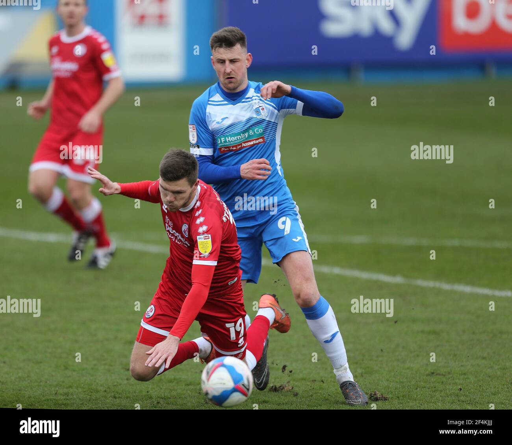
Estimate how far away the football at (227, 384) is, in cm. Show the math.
Edges: (201, 381), (253, 381)
Real size ≈ 30.1 cm
Size in the image = 253 - 201 = 52 px
Focal length ≈ 1610 px
Depth = focal length * real size / size in the image = 1610 * 30.1 / 52 = 931.9 cm
